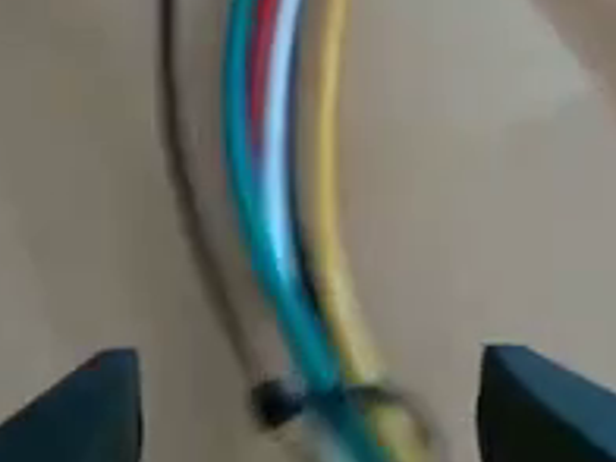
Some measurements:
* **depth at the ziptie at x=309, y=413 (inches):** 7.3
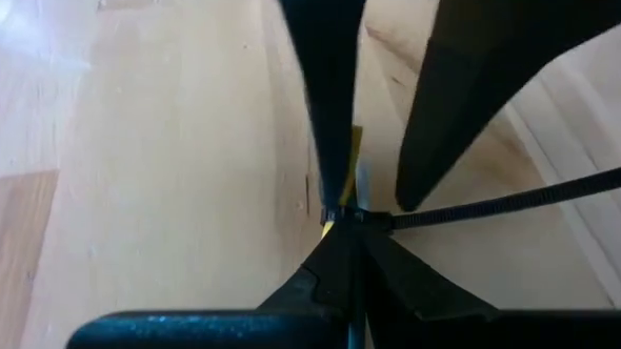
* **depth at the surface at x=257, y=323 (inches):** 1.3
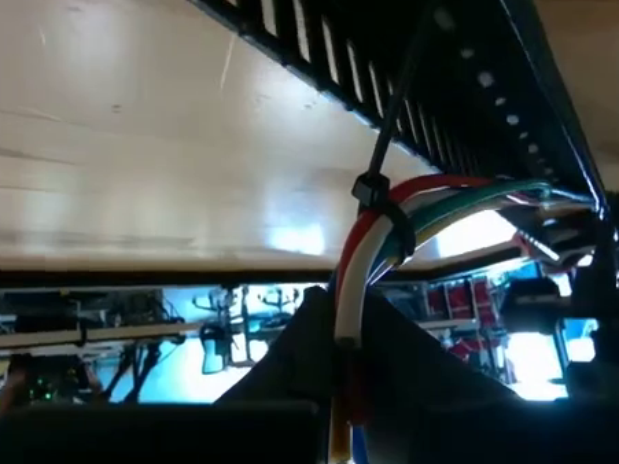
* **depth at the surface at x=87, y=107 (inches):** 7.1
